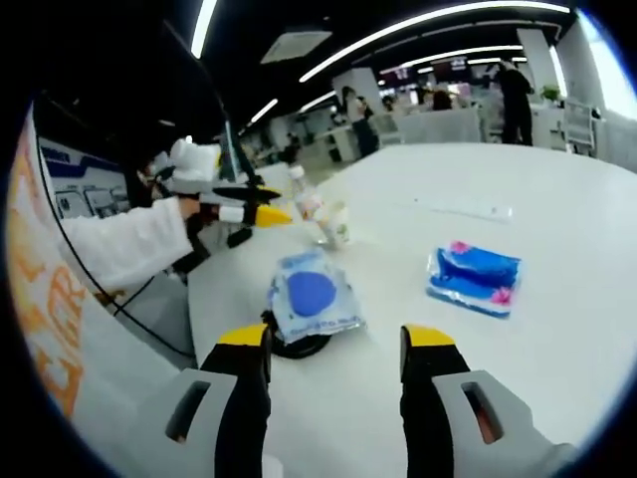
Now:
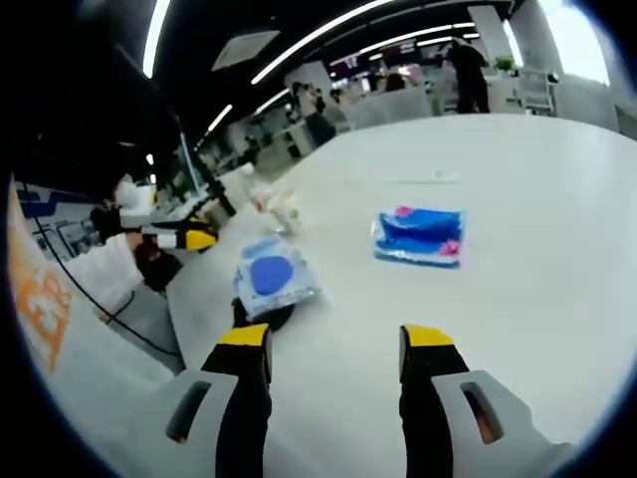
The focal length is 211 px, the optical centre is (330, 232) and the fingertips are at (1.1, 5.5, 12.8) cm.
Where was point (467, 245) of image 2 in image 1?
[521, 295]
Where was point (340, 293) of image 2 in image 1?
[386, 328]
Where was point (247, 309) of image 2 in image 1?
[282, 329]
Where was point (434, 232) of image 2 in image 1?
[490, 278]
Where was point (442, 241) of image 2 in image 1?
[495, 287]
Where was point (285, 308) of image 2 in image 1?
[324, 336]
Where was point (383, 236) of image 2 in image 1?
[438, 273]
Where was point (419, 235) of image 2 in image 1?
[474, 277]
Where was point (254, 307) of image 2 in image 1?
[292, 330]
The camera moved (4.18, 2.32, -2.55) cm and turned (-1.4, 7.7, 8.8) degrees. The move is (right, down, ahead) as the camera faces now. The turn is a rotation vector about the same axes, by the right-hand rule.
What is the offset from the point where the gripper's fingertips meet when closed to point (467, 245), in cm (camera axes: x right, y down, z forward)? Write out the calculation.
Same point in image 1: (521, 295)
Lens distortion: too large to triangulate
Estimated depth ~ 24.3 cm
Right of the camera ~ 18.6 cm
Down from the camera ~ 1.7 cm
From the fingertips = (right, down, depth) - fingertips = (18.6, 1.7, 24.3) - (1.1, 5.5, 12.8) = (17.5, -3.8, 11.5) cm
Is that point where the fingertips would close? no
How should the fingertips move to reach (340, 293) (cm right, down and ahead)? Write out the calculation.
Same point in image 1: (386, 328)
Lens distortion: too large to triangulate
Estimated depth ~ 28.1 cm
Right of the camera ~ 1.5 cm
Down from the camera ~ 8.4 cm
From the fingertips = (right, down, depth) - fingertips = (1.5, 8.4, 28.1) - (1.1, 5.5, 12.8) = (0.4, 2.9, 15.3) cm
Is that point where the fingertips would close? no
